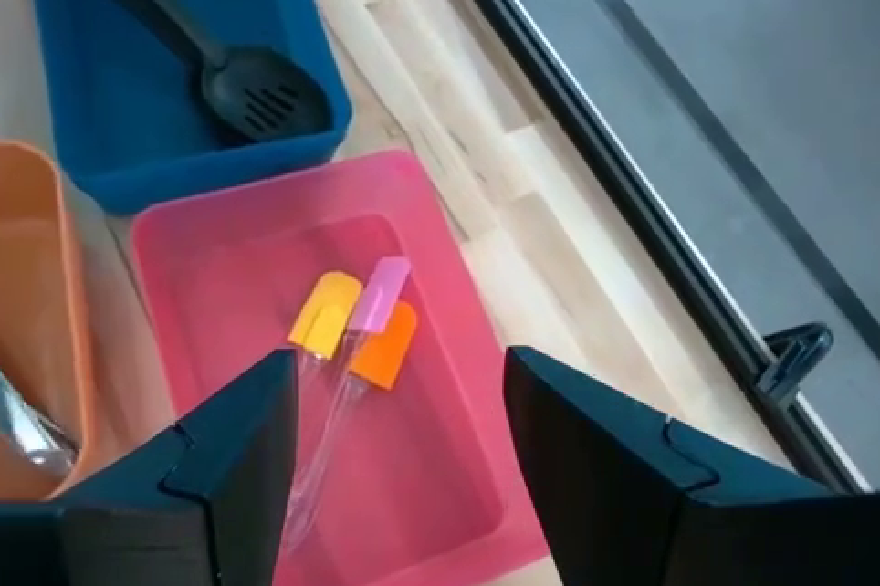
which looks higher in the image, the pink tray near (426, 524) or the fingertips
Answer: the fingertips
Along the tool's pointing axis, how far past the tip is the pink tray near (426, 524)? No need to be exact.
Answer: around 20 cm
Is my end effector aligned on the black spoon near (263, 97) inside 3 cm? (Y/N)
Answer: N
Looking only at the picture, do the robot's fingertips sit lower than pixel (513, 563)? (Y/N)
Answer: N
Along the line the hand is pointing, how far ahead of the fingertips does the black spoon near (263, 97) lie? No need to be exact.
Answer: around 35 cm
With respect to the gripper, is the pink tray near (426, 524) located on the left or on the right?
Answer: right
